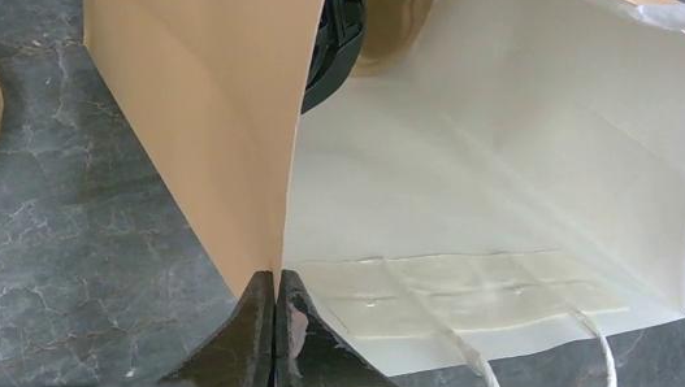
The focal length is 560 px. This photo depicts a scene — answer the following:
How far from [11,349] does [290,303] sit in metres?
0.25

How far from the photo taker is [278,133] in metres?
0.13

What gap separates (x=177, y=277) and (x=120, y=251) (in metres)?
0.04

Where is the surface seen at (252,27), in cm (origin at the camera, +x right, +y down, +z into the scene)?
(-2.1, -3.8, 12.9)

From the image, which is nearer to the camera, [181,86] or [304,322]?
[304,322]

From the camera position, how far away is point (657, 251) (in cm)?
26.1

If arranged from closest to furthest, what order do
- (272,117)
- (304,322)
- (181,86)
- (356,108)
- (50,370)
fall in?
(304,322)
(272,117)
(181,86)
(50,370)
(356,108)

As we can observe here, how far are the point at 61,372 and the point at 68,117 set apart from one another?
0.482 ft

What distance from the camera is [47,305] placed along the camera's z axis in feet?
0.98

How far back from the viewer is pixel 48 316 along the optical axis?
0.30 meters

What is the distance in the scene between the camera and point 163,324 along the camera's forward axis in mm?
336

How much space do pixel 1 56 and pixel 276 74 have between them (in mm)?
247

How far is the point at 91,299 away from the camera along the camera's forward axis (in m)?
0.31

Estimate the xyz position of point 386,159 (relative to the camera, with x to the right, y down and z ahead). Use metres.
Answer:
(0.025, -0.020, 0.342)

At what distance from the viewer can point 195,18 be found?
15.5 cm

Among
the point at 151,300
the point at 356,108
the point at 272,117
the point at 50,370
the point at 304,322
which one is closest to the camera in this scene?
the point at 304,322

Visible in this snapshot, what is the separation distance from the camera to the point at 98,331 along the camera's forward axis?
0.31 meters

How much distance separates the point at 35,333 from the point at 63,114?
0.12 meters

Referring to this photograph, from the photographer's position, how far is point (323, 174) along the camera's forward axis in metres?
0.33

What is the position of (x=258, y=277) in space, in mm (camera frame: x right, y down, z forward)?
(-20, 20, 133)

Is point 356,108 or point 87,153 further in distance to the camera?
point 356,108

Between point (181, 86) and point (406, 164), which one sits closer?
point (181, 86)

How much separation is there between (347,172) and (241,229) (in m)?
0.19
